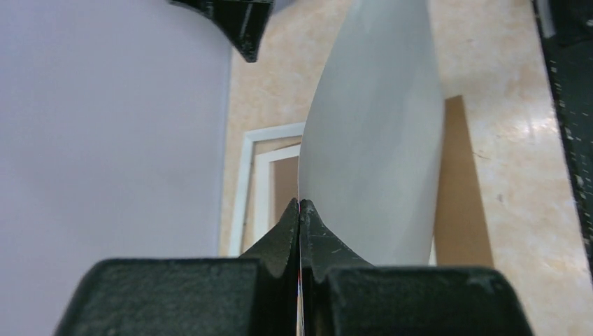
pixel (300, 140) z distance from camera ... 68.0 cm
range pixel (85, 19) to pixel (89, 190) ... 35.5 cm
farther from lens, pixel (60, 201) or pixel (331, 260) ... pixel (60, 201)
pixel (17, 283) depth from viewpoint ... 48.4 cm
